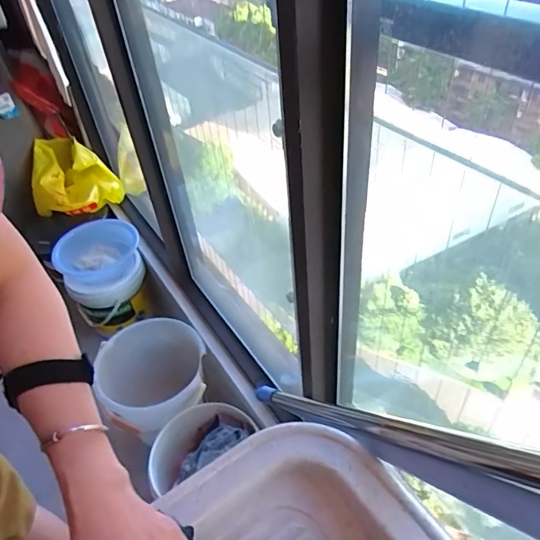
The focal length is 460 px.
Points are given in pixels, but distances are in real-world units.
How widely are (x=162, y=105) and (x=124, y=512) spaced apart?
0.916 m

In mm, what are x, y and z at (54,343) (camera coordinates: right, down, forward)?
(-191, 65, 412)

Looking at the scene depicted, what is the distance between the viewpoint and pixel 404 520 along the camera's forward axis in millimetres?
437

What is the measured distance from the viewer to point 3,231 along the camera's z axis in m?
0.414

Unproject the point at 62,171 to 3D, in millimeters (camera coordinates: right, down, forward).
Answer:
(-755, -356, 1680)

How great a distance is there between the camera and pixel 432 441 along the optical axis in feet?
1.279

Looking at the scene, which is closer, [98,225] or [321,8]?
[321,8]

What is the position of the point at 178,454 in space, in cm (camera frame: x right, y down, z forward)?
(-21.9, 44.3, 111.3)

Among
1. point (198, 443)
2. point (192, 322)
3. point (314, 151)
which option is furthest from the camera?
point (192, 322)

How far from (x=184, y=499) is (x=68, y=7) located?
5.139ft

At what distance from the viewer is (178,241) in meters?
1.290

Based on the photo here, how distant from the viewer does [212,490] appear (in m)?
0.476

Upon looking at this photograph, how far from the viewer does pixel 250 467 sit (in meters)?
0.489

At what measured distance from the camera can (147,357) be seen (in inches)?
52.09

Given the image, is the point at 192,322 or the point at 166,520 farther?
the point at 192,322

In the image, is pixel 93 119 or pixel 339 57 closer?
pixel 339 57

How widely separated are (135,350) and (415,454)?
1.046m

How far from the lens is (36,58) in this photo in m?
1.725

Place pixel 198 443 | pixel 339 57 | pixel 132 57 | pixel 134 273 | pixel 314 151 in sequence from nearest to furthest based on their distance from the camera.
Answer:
1. pixel 339 57
2. pixel 314 151
3. pixel 132 57
4. pixel 198 443
5. pixel 134 273

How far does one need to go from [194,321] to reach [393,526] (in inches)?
36.88

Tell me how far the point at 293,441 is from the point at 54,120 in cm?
158.2

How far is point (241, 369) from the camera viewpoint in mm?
1189

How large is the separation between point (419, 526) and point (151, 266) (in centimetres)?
125.2
